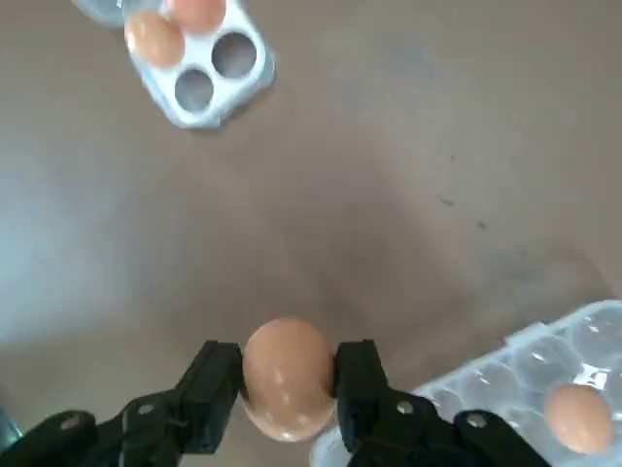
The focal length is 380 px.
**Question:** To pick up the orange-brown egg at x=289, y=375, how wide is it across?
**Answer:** ~3.0 cm

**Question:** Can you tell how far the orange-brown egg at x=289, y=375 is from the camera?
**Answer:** ~12.5 cm

